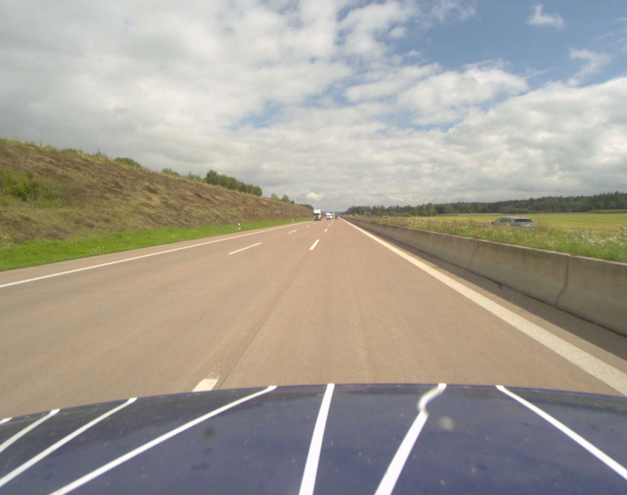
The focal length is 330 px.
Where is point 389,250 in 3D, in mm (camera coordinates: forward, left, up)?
(14806, -3490, -88)

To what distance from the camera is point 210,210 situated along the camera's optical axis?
51184 millimetres

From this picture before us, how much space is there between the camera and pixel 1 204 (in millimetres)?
19921

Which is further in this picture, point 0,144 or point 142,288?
point 0,144

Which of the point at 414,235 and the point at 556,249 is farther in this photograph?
the point at 414,235

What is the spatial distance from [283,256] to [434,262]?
20.7ft

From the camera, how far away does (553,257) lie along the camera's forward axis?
18.0 feet

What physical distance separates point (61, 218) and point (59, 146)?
16.8 m

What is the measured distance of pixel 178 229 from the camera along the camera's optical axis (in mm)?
33657

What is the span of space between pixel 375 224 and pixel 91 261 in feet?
72.9

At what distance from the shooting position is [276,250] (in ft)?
54.3

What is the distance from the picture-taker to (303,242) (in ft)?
66.3

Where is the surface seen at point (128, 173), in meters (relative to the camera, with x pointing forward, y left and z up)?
(42.69, 23.33, 9.55)

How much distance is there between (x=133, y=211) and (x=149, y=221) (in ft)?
5.88

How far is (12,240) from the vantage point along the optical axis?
17.6 metres

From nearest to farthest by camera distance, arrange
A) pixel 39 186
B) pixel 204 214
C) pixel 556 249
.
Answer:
1. pixel 556 249
2. pixel 39 186
3. pixel 204 214

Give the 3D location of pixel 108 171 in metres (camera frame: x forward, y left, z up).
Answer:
(38.30, 23.24, 8.77)

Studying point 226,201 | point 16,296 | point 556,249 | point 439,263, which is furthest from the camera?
point 226,201

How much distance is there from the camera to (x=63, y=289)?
8976mm

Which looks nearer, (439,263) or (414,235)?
(439,263)

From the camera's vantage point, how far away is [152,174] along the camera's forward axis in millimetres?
49515

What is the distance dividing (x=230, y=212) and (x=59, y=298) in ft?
170

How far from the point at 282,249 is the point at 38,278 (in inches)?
369
